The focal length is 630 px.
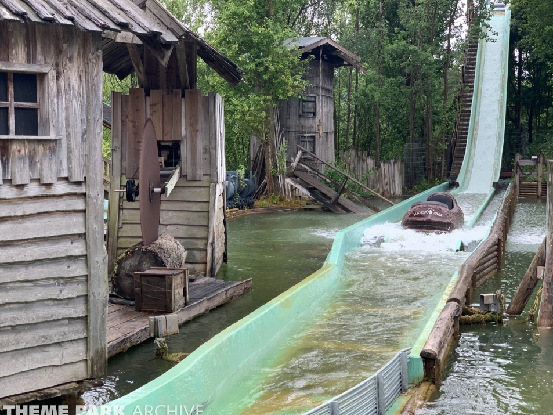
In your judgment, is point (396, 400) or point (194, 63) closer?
point (396, 400)

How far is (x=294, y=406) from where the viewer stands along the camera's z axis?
5988mm

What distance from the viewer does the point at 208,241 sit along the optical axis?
11240 millimetres

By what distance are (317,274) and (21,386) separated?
18.9ft

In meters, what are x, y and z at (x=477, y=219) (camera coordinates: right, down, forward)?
(5.66, 0.34, 17.57)

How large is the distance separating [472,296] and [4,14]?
852cm

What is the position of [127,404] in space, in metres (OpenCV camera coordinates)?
(-1.11, 1.46, 4.65)

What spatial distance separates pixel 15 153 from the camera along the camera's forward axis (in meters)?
5.68

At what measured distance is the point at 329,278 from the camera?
10798 mm

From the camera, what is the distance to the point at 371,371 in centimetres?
691

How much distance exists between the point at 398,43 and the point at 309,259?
14707mm

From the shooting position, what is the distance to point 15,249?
5.60 metres

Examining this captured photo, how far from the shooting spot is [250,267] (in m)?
13.0

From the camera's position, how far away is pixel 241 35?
22.2 metres

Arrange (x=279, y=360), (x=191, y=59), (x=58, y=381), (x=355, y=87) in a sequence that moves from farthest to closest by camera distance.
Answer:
1. (x=355, y=87)
2. (x=191, y=59)
3. (x=279, y=360)
4. (x=58, y=381)

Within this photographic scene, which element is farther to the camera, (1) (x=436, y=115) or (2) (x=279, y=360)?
(1) (x=436, y=115)

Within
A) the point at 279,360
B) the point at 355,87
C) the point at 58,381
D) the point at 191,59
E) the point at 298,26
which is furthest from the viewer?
the point at 298,26

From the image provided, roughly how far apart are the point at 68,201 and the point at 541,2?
26.6 metres

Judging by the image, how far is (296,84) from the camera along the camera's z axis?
23.2 metres

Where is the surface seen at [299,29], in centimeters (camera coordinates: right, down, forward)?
(130, -1023, 3604)

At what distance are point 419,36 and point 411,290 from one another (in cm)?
1851

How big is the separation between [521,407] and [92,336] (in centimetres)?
427

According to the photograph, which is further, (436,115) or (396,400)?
(436,115)
